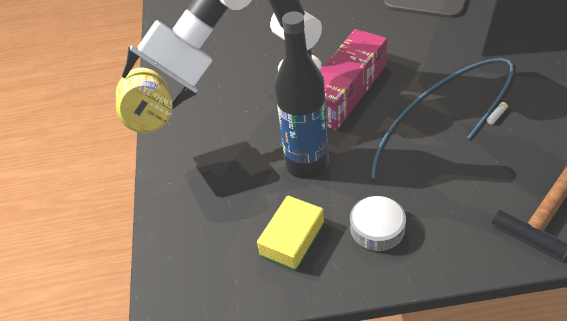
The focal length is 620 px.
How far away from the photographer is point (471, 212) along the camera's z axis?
3.205 ft

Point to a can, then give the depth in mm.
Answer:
[377,223], 938 mm

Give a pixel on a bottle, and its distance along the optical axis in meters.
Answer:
[301, 104], 0.927 meters

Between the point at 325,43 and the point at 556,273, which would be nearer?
the point at 556,273

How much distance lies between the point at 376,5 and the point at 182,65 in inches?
22.38

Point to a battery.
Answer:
(497,113)

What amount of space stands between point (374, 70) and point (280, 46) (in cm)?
22.7

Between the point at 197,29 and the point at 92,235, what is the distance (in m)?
1.344

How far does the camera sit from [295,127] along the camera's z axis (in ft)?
3.164

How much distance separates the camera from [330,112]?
3.603 ft

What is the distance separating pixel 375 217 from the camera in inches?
37.25

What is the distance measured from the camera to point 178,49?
0.965 metres

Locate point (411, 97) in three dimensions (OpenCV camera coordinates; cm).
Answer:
(24.0, -11.7, 116.3)

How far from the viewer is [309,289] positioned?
0.913m

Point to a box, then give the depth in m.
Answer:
[352, 73], 1.120 m

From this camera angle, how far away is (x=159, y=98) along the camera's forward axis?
3.124ft

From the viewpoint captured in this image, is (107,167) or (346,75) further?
(107,167)

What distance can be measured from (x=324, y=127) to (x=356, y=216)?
5.99 inches

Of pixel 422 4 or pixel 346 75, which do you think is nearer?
pixel 346 75

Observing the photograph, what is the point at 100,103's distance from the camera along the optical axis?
2552mm

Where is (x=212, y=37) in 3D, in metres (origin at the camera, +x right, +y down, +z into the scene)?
(-0.153, -0.268, 1.347)
